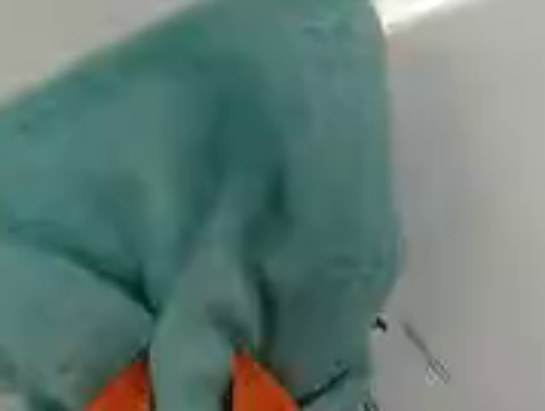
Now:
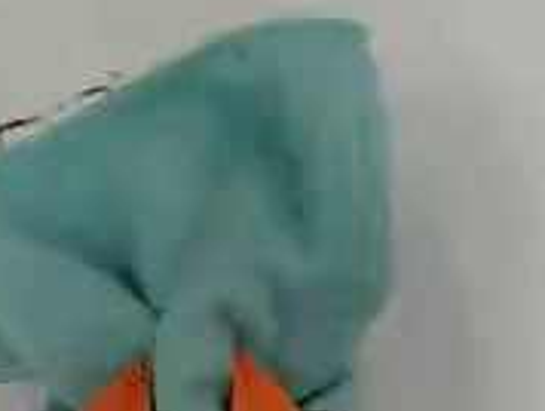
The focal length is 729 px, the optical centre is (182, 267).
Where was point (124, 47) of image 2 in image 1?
hidden
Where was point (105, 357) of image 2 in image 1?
moved
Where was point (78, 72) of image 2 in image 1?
hidden
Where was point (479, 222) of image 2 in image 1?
out of view
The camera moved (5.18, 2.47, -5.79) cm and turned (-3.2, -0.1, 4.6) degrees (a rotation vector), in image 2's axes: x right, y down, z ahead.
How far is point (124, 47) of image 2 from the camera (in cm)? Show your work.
Same point in image 1: hidden, so can't triangulate
Depth: about 27.8 cm
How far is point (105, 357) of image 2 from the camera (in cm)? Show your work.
Same point in image 1: it moved, so can't triangulate
Depth: about 14.2 cm
